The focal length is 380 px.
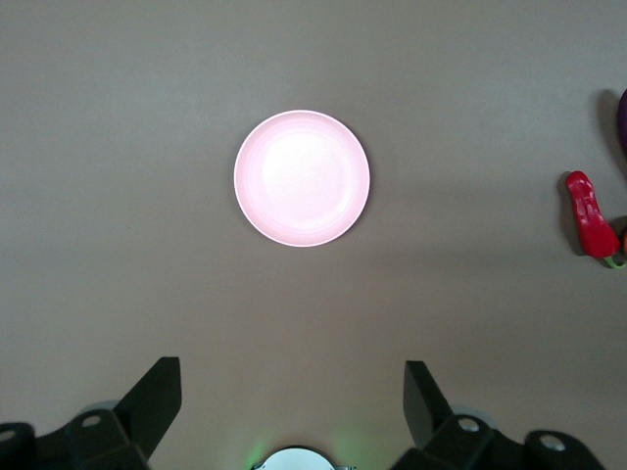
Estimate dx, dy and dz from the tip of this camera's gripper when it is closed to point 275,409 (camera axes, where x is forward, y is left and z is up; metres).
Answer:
(0.513, 0.063, -0.243)

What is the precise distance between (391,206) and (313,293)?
7.32 inches

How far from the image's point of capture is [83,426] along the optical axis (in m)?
0.10

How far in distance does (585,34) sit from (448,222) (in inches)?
12.06

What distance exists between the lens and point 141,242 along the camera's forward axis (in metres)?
0.61

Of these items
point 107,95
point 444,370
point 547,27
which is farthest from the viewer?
point 444,370

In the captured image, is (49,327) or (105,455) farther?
(49,327)

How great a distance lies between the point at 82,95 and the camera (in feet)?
1.85

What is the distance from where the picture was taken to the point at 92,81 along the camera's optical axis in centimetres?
56.0

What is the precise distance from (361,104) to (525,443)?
510 mm

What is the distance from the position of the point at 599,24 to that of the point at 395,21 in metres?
0.27

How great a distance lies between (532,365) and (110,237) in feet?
2.39

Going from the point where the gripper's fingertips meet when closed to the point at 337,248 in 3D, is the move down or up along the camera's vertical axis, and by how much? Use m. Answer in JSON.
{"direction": "up", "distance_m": 0.048}

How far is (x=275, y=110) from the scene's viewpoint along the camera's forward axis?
1.813ft

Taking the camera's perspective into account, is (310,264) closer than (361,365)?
Yes

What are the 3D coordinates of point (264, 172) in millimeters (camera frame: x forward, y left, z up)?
(565, 78, 99)

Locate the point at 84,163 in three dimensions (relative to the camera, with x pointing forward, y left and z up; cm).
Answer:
(58.9, 36.3, 11.9)

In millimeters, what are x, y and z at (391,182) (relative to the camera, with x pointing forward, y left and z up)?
(569, -112, 85)

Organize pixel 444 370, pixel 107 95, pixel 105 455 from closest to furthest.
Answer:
pixel 105 455, pixel 107 95, pixel 444 370

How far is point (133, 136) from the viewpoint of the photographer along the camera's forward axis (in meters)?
0.57

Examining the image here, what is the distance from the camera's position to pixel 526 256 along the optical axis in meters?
0.58

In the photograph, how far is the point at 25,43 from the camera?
0.55m

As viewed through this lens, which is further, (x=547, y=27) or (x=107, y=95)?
(x=107, y=95)

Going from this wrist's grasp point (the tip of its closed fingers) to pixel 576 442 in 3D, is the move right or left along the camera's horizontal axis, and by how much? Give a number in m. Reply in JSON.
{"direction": "right", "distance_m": 0.078}

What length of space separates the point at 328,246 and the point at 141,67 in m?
0.38

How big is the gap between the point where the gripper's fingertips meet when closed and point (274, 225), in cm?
42.8

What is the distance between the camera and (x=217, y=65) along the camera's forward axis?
0.54 metres
